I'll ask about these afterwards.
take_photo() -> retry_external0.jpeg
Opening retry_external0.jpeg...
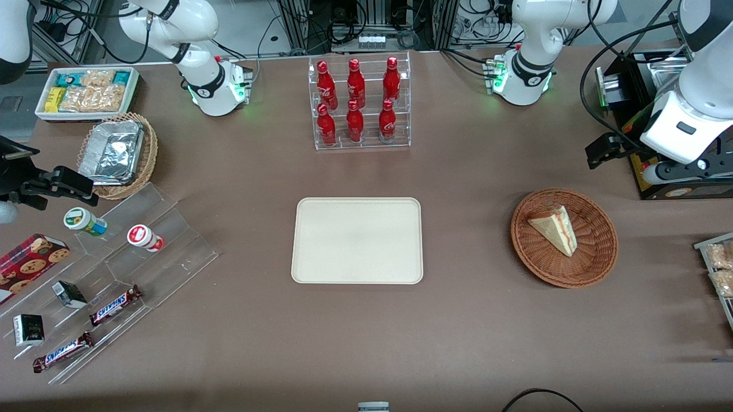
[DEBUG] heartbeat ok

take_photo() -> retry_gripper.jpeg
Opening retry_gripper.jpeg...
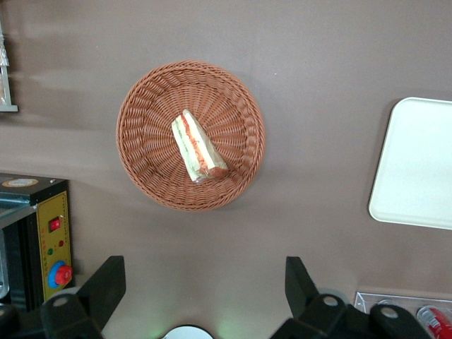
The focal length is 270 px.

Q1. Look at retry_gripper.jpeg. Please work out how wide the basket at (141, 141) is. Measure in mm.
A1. 289 mm

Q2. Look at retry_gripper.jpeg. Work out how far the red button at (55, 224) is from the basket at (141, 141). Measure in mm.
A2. 258 mm

